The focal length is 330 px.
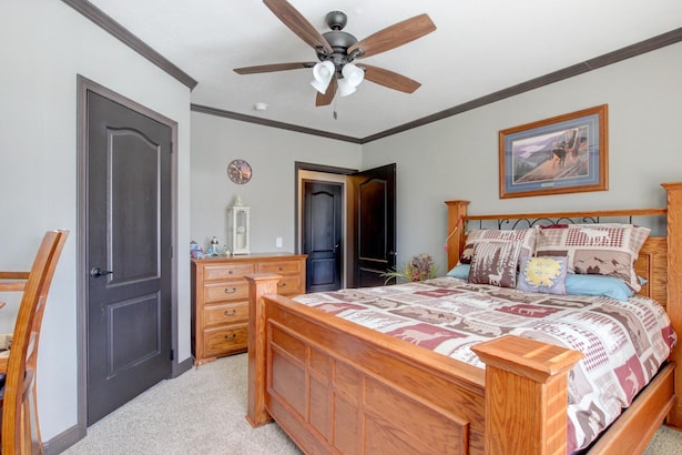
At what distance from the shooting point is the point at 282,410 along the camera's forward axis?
6.19 ft

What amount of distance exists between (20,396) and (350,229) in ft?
13.8

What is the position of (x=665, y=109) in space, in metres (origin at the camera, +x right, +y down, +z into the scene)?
(2.21, -0.80, 2.26)

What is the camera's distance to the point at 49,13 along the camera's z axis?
1793 millimetres

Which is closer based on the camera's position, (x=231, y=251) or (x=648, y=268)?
(x=648, y=268)

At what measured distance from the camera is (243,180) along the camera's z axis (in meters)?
3.89

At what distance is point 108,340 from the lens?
2201 millimetres

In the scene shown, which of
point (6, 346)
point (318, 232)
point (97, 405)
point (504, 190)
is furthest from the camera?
point (318, 232)

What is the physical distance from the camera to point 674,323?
82.4 inches

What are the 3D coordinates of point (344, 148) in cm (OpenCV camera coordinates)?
(5, -115, 480)

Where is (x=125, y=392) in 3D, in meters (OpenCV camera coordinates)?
(-1.51, 1.16, 2.34)

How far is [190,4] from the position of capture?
1.96 m

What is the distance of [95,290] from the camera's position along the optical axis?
2.10m

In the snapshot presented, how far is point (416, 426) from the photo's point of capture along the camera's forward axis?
108 cm

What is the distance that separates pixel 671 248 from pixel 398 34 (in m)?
2.15

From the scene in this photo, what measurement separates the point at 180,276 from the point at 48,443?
4.36 feet

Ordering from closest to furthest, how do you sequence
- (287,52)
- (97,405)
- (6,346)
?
(6,346), (97,405), (287,52)

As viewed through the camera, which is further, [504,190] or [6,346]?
[504,190]

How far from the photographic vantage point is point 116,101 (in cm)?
222

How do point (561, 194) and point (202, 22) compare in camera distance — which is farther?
point (561, 194)

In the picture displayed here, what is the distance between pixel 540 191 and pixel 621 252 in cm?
91

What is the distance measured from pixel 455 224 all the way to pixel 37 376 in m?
3.33

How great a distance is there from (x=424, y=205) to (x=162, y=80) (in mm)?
2891
